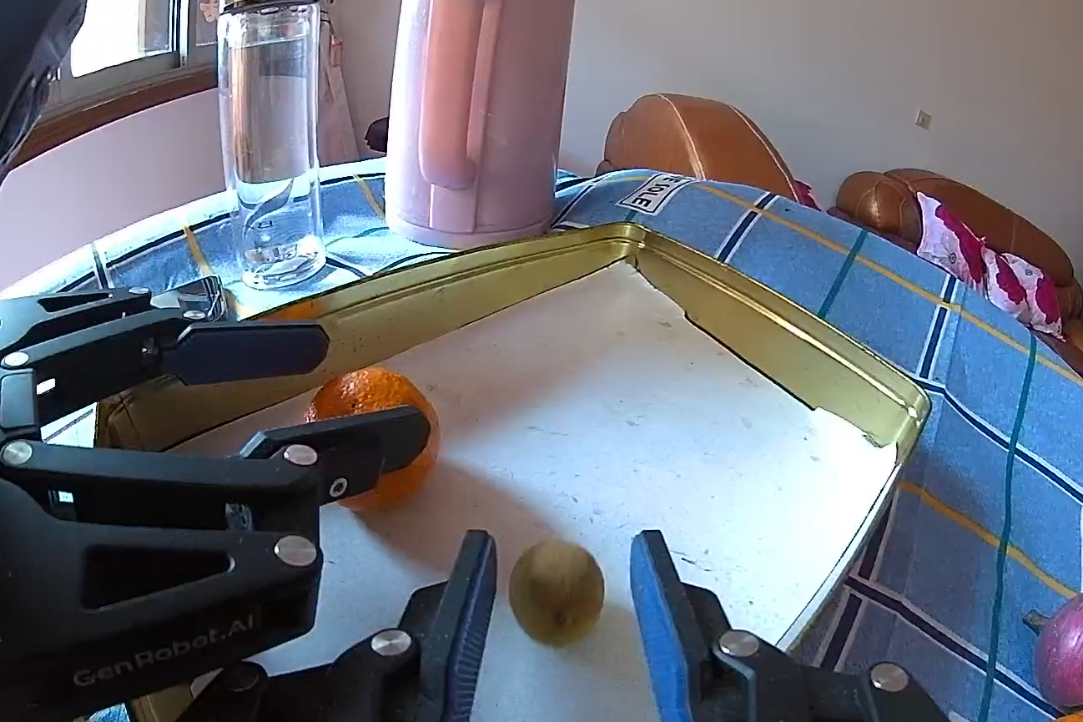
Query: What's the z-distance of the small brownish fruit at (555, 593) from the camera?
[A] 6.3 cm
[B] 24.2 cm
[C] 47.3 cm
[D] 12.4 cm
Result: [D]
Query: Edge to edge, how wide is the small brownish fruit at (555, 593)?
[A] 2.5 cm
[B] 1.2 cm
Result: [A]
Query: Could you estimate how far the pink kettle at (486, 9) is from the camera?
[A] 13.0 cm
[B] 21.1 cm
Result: [B]
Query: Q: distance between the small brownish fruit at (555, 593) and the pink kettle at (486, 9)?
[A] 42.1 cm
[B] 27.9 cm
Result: [B]
